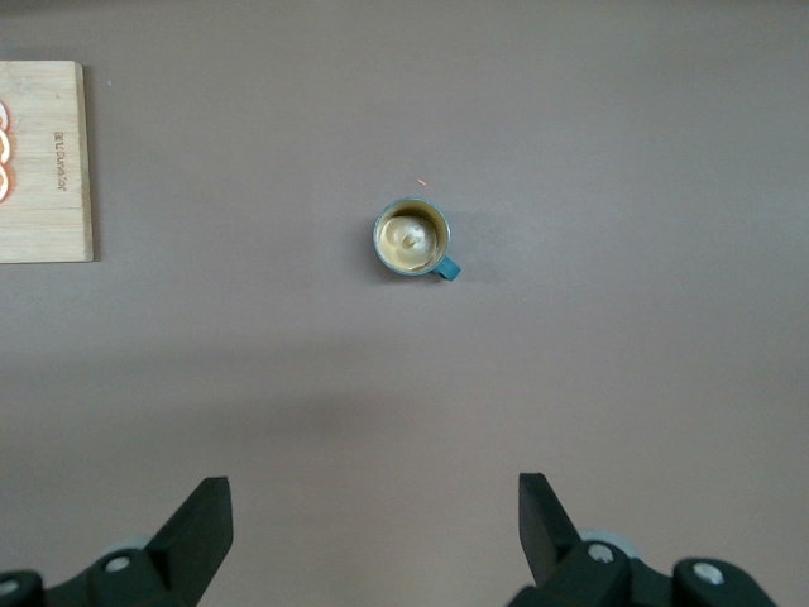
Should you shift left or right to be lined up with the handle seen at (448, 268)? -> right
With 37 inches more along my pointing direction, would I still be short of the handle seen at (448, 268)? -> Nope.
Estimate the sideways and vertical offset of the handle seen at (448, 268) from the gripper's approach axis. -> 2.4 inches right; 2.1 inches up.
